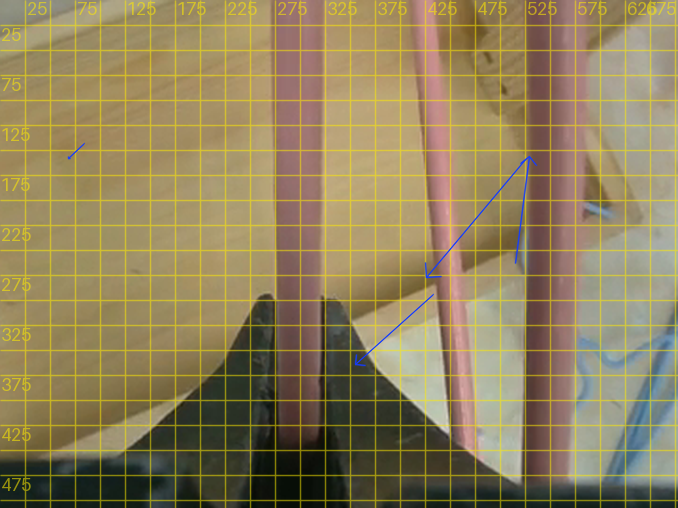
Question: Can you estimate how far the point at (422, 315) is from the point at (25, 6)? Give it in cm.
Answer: 31 centimeters

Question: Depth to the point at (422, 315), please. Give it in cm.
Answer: 47 centimeters

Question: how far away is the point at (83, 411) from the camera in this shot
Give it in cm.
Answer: 46 centimeters

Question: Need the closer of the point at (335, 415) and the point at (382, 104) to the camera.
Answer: the point at (335, 415)

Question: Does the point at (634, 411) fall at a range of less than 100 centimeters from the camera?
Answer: yes

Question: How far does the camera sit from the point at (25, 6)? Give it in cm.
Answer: 49 centimeters

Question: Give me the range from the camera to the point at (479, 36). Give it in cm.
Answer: 52 centimeters

